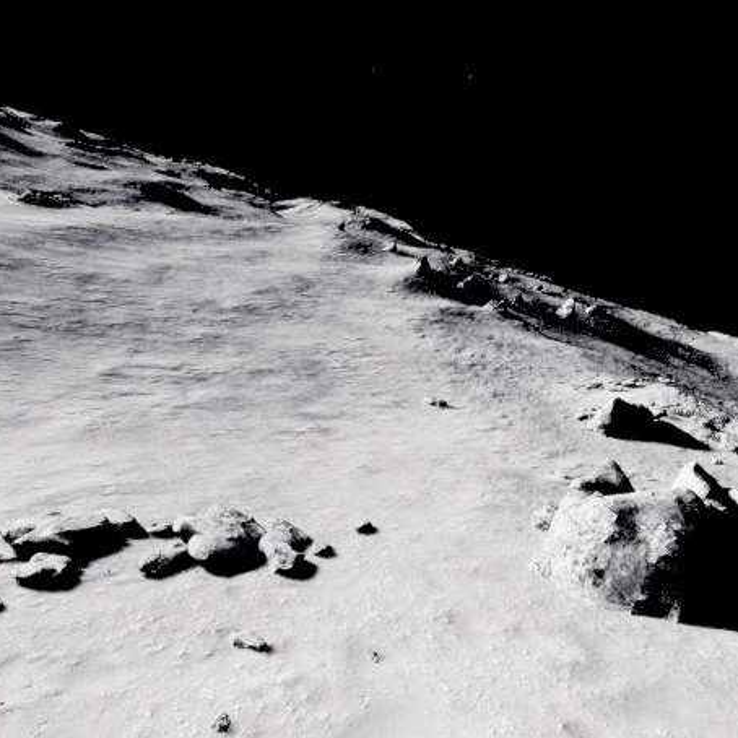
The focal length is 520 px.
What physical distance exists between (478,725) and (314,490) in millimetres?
10214

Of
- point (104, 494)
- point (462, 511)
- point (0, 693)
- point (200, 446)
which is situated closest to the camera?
point (0, 693)

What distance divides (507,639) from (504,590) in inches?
75.7

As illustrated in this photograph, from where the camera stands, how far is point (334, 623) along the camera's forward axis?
898cm

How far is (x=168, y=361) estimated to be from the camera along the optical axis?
33.7 metres

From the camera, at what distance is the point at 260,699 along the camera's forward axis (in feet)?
22.4

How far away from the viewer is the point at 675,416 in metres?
35.0

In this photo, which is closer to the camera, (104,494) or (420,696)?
(420,696)

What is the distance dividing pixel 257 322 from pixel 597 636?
4358cm

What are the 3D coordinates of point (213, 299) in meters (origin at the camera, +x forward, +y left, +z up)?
(54.11, 16.52, 7.16)

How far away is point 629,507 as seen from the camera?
11639 mm

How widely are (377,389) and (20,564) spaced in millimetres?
28536

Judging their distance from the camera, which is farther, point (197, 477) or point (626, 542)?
point (197, 477)

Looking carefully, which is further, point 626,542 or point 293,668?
point 626,542

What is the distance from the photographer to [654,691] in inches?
315

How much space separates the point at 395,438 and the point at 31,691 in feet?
65.7

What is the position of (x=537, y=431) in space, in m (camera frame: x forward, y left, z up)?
(31.62, -9.79, -3.81)

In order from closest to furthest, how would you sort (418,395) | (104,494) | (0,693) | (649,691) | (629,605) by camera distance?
(0,693), (649,691), (629,605), (104,494), (418,395)

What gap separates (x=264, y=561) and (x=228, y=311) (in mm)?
42694

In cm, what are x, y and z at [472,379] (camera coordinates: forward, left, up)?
(4295, -813, -100)

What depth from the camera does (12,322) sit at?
104ft

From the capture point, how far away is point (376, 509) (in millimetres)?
15331

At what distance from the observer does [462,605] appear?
10128 millimetres
